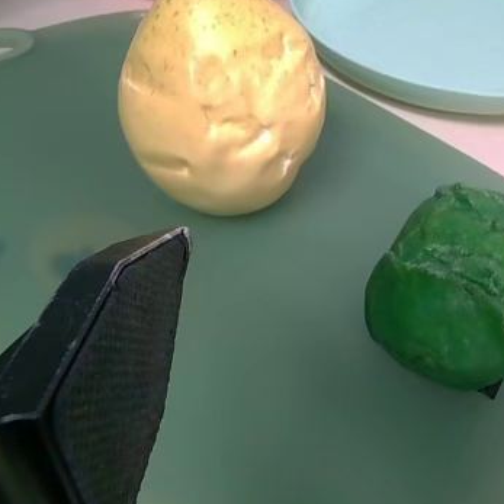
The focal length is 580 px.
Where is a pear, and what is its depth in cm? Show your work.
Position in the image: (220, 82)
Edges: (135, 36), (322, 116)
Size in the image = √((322 - 135)² + (116 - 36)²) = 203 px
Physical size ≈ 6.6 cm
Distance = focal length · physical size / size in the image = 580 · 6.6 / 203 = 18.9 cm
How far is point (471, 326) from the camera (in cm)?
15.3
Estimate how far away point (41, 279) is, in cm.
19.5
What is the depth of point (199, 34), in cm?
17.0
